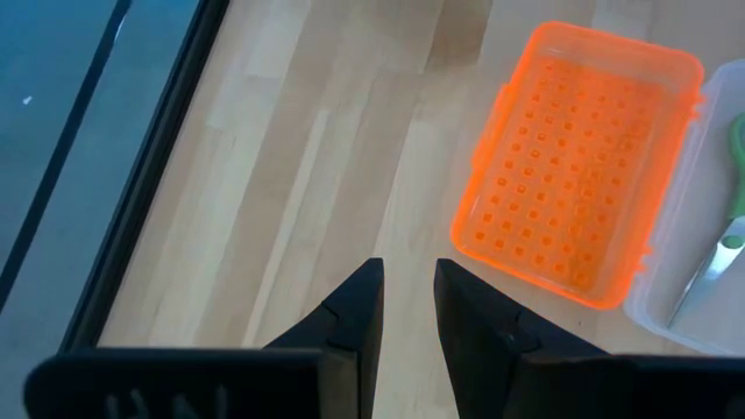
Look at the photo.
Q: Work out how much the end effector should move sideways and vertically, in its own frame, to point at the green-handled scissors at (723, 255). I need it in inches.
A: 10.1 right and 2.8 down
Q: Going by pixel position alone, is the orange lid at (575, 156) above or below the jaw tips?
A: above
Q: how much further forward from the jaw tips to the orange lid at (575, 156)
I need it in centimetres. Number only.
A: 22.0
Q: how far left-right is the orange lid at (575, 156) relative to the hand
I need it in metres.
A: 0.159 right
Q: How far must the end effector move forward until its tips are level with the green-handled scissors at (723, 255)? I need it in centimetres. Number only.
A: 16.2
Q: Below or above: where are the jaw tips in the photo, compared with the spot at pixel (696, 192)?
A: below
